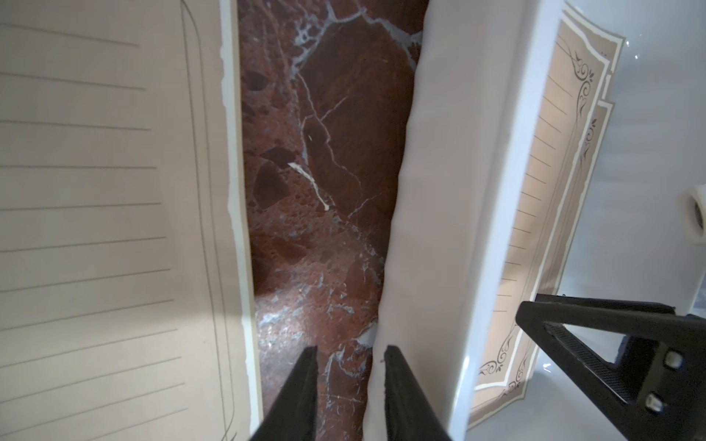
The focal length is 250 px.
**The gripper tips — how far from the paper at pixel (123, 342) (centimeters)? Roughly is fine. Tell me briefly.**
Around 9 cm, I'd say.

